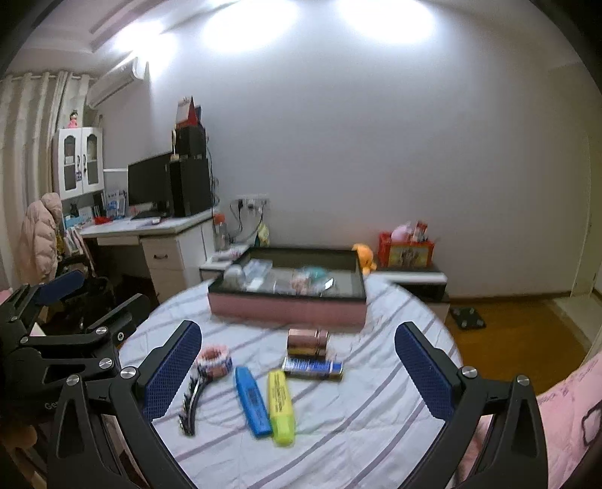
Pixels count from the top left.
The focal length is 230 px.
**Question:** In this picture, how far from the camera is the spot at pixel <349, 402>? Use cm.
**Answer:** 22.6 centimeters

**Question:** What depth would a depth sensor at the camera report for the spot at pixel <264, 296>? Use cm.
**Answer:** 37.8 centimeters

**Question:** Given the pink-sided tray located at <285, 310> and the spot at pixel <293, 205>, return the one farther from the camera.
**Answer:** the spot at pixel <293, 205>

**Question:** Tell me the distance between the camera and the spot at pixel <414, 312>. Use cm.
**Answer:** 38.0 centimeters

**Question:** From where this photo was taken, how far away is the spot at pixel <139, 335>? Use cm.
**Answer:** 32.6 centimeters

